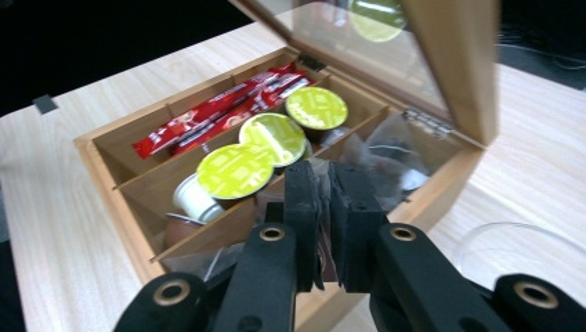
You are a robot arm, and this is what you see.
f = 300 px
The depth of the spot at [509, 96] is thirty-eight centimetres.
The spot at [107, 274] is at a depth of twenty-four centimetres.
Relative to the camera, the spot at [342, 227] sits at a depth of eight centimetres.
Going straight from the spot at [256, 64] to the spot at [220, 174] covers sixteen centimetres.
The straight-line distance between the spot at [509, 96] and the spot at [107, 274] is forty-eight centimetres.
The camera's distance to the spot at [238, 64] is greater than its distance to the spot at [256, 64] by fifteen centimetres.
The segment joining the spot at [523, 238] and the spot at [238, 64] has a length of forty-one centimetres.
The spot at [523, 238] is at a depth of twenty-five centimetres.
